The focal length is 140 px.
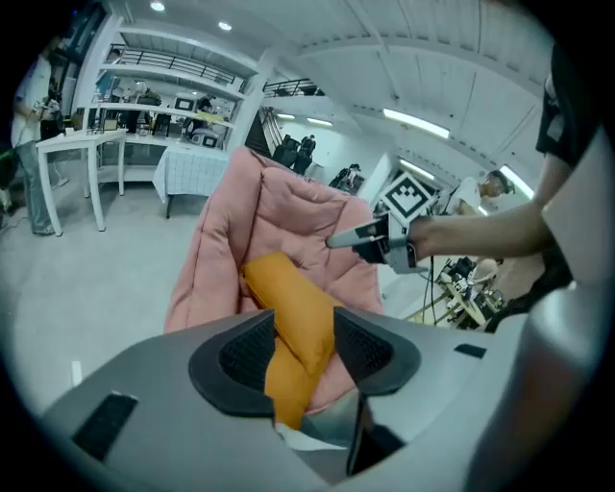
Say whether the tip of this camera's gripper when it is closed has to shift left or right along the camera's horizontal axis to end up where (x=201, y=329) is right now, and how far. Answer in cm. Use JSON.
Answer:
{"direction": "left", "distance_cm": 5.6}

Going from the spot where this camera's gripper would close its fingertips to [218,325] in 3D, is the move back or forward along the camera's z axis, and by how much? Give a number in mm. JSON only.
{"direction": "back", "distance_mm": 52}

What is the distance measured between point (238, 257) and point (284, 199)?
0.255 metres

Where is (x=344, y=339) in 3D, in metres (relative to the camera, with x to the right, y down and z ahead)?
(0.024, 0.064, 0.082)

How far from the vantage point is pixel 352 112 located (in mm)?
2545

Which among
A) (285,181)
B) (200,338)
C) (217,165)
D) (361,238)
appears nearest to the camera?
(200,338)

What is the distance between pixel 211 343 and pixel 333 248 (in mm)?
233

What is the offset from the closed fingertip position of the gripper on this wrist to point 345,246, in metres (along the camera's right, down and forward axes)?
(0.059, -0.045, 0.138)

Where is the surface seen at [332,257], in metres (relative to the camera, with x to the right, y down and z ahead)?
(0.106, 0.062, 0.581)

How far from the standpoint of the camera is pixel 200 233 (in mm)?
313

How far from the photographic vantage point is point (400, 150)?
3.252m

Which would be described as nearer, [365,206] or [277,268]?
[277,268]

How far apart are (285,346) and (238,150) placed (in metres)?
0.627

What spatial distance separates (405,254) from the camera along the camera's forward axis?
0.208 meters

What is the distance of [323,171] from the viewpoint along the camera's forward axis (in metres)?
4.078

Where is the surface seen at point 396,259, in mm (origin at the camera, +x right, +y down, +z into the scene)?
(149, 30, 217)

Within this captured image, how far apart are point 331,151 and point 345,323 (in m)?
4.686

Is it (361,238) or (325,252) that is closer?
(361,238)

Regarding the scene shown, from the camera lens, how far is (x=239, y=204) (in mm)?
412

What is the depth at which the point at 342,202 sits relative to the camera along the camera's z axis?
609 millimetres

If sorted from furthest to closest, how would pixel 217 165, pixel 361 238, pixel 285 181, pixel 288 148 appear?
pixel 288 148
pixel 217 165
pixel 285 181
pixel 361 238

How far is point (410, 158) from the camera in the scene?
3.155 m

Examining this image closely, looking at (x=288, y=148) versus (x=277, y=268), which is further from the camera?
(x=288, y=148)

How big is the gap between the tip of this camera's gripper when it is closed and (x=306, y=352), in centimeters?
30.6

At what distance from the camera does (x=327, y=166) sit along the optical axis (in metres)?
3.992

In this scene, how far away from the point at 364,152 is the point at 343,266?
4.060 metres

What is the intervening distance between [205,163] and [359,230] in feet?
4.331
